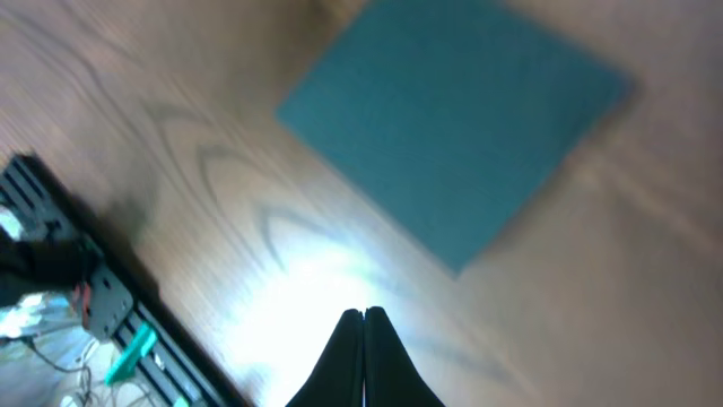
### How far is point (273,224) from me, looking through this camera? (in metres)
Looks like 0.403 metres.

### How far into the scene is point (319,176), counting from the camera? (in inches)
Maybe 15.5 inches.

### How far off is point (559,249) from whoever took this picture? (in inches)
Depth: 12.7 inches.

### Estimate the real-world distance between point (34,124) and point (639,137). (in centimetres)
Approximately 74.8 centimetres.

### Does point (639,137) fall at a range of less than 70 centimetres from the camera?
yes

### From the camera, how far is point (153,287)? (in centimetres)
Roughly 43.7 centimetres.

